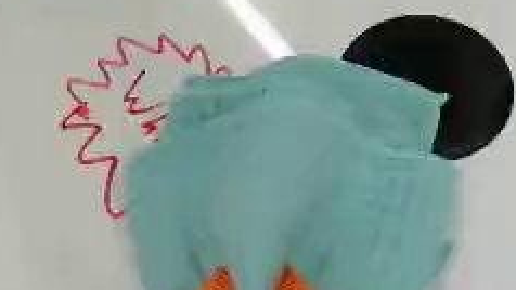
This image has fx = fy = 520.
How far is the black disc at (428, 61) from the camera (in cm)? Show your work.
True span ≈ 8.7 cm
Endpoints: (387, 19), (499, 134)
Span in pixels = √((499 - 387)² + (134 - 19)²) = 161 px
Distance from the camera = focal length × true span / span in pixels = 520 × 8.7 / 161 = 28.1 cm
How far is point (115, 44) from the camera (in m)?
0.30
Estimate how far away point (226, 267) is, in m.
0.19
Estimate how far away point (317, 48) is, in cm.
28.5
